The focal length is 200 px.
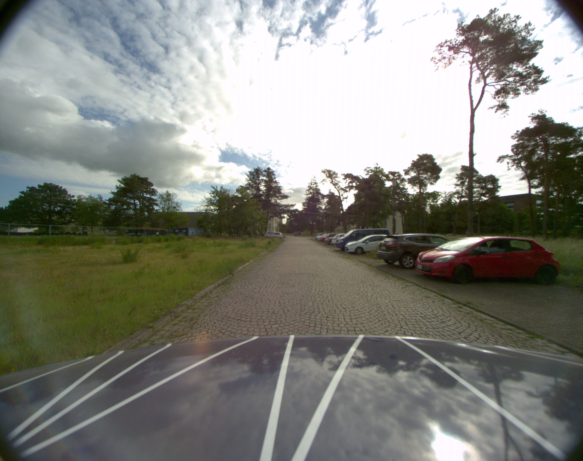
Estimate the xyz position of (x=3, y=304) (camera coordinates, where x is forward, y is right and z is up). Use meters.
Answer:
(4.31, -6.07, -1.50)

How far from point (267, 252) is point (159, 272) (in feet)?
29.7

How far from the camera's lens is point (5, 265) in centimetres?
929

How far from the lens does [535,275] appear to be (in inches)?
246

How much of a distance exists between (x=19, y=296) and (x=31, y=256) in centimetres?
1063

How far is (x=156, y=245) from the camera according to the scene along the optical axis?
2025 centimetres

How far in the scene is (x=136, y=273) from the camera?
7.99m

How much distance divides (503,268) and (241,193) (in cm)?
3758

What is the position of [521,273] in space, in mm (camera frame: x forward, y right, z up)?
(6303, 7037, -1241)

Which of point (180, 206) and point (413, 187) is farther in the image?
point (180, 206)

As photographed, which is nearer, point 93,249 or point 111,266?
point 111,266

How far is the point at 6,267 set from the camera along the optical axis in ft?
28.9

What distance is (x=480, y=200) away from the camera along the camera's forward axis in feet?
178

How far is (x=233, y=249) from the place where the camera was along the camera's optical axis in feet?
53.0

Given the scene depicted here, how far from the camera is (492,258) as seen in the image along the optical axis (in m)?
6.43

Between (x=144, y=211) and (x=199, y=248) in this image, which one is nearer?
(x=199, y=248)

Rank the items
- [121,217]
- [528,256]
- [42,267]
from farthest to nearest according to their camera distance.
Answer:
1. [121,217]
2. [42,267]
3. [528,256]

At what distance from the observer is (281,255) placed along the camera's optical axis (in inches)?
577

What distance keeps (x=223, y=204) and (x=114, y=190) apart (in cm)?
4225

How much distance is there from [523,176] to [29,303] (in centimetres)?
5867

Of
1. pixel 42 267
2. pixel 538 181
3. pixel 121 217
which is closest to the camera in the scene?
pixel 42 267

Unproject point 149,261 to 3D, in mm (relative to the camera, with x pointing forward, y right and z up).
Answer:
(10981, -7705, -1519)

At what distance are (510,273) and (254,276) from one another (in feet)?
27.4
